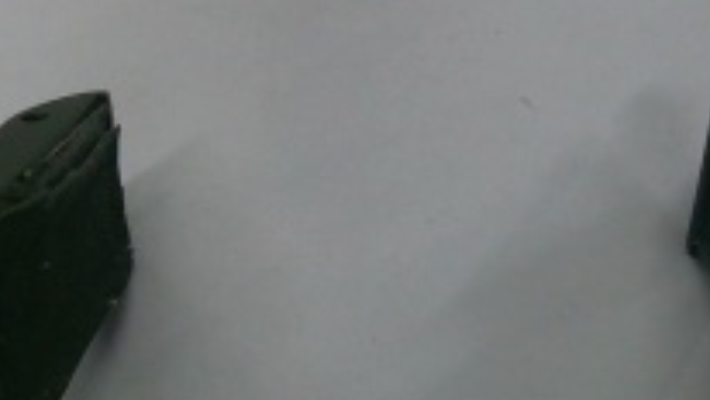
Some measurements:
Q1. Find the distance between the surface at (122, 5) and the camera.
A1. ~11.9 cm.

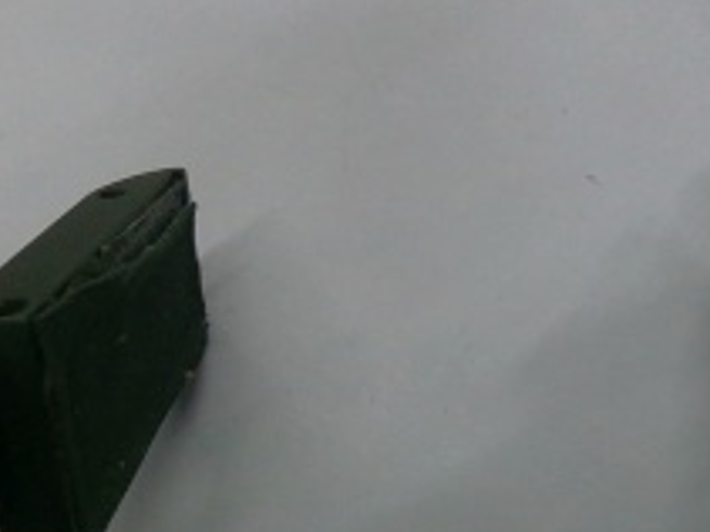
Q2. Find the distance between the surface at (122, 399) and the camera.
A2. ~7.4 cm.

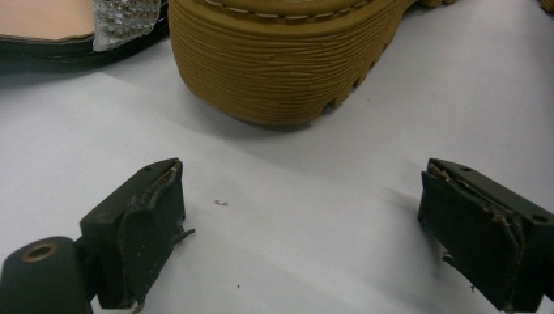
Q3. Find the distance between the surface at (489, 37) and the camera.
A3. ~16.4 cm.

